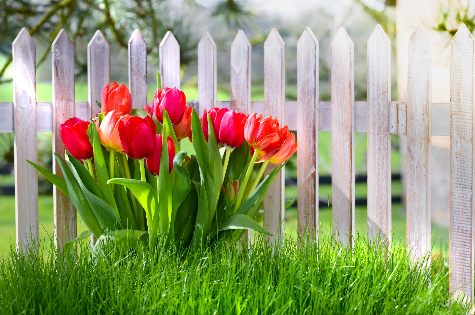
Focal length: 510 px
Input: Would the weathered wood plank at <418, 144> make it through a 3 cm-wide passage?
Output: No.
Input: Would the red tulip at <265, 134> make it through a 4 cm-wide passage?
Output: No.
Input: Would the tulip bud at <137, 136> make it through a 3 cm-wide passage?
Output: No.
